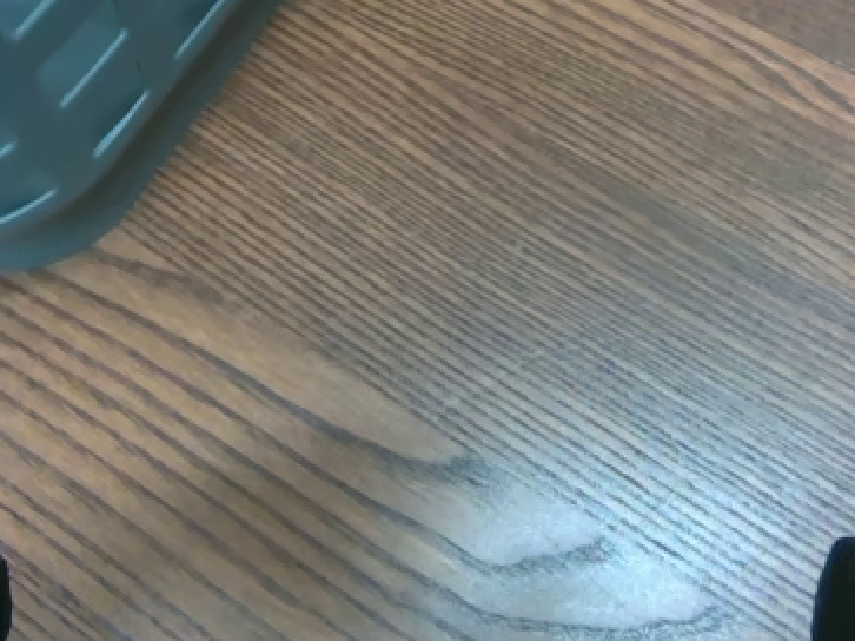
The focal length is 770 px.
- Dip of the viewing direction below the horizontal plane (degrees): 72
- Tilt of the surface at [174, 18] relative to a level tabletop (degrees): 80
